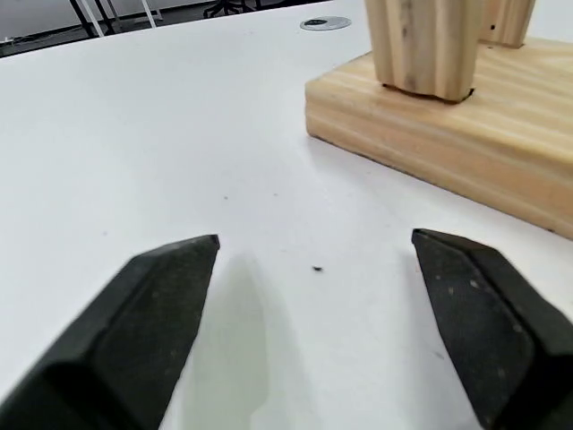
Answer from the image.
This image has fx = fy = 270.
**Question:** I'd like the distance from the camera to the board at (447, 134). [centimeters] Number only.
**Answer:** 11.4

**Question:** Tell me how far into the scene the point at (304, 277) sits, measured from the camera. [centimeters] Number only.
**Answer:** 10.1

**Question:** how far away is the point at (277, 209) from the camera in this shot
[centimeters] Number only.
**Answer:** 12.6

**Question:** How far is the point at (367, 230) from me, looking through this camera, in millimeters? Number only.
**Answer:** 113

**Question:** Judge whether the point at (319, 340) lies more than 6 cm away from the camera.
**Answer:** Yes

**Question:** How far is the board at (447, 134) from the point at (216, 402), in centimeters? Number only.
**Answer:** 12.9

